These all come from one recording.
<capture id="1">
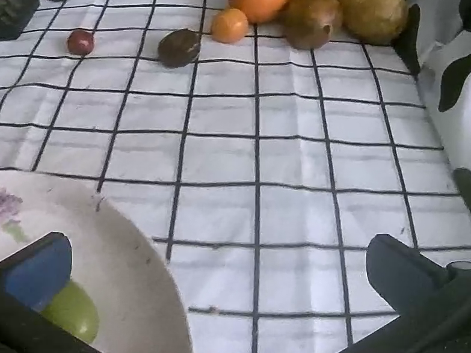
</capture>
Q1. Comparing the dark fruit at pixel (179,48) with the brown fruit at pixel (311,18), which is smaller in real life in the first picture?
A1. The dark fruit

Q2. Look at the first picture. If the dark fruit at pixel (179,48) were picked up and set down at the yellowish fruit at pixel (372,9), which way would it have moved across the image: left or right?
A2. Right

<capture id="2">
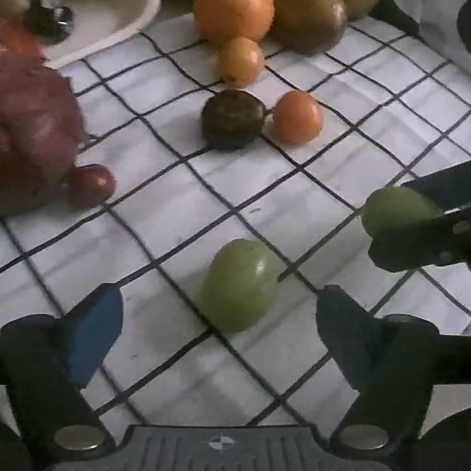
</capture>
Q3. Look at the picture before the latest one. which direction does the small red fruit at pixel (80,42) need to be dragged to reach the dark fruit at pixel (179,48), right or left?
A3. Right

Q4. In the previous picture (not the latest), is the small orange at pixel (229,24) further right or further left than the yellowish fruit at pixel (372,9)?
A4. Left

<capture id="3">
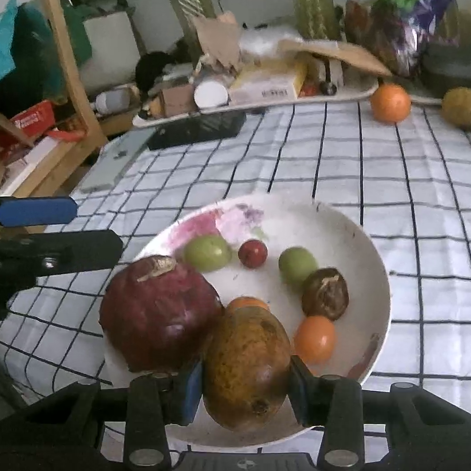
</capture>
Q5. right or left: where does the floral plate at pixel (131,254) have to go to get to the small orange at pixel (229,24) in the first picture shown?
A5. Right

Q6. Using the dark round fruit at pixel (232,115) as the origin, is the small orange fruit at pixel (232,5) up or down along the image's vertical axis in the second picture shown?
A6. Up

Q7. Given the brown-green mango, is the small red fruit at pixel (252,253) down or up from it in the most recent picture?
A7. Up

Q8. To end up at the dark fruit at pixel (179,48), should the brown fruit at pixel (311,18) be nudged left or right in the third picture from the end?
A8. Left

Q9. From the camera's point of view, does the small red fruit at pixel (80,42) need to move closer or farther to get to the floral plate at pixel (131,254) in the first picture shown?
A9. Closer

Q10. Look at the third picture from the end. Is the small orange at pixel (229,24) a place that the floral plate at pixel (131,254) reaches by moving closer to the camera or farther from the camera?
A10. Farther

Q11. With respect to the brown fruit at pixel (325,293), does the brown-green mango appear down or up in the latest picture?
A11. Down

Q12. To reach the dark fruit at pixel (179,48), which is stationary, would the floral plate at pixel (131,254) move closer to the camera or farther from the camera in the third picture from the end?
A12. Farther

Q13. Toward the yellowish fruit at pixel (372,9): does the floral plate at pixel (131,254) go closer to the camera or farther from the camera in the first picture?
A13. Farther

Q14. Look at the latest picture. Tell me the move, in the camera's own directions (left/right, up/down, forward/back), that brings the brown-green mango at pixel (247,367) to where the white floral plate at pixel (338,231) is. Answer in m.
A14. Right by 0.069 meters, then up by 0.070 meters, then forward by 0.116 meters

